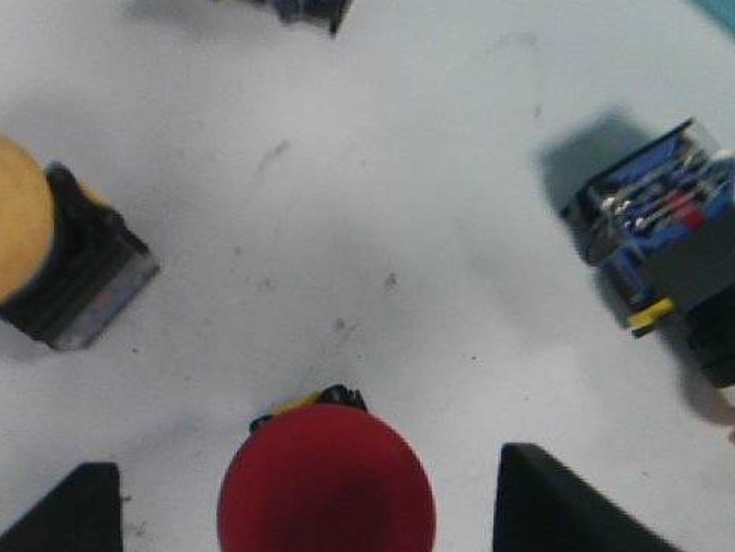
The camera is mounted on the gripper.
Operator: depth from camera for the point at <281, 99>
In cm, please. Tell me briefly.
Robot: Its depth is about 21.9cm.
Operator: Give the 3D distance separating the upright red button near <326, 534> and the point at <125, 48>. In cm, please. Tell me briefly.
Robot: approx 16.2cm
Operator: Let me know the depth of the upright red button near <326, 534>. In cm, please. Tell me briefly.
Robot: 12.8cm or so.
Operator: please estimate depth for the point at <125, 48>
In cm, please. Tell me briefly.
Robot: The point at <125, 48> sits about 22.1cm away.
Operator: what is distance of the point at <467, 120> to the camera
In cm, please. Tell me briefly.
Robot: Approximately 21.8cm.
